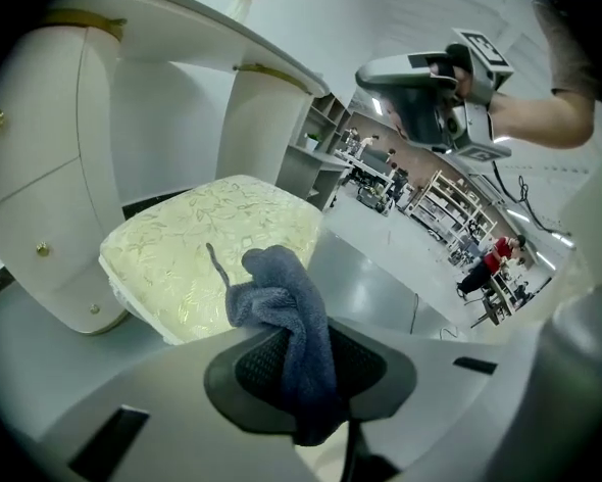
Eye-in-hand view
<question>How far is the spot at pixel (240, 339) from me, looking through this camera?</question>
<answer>about 7.1 cm</answer>
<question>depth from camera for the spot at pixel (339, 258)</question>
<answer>about 99.0 cm</answer>
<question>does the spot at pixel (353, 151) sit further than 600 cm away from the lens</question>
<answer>nope</answer>
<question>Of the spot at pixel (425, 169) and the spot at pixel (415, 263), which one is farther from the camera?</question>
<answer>the spot at pixel (425, 169)</answer>
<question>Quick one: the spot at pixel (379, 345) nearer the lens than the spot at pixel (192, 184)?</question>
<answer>yep</answer>
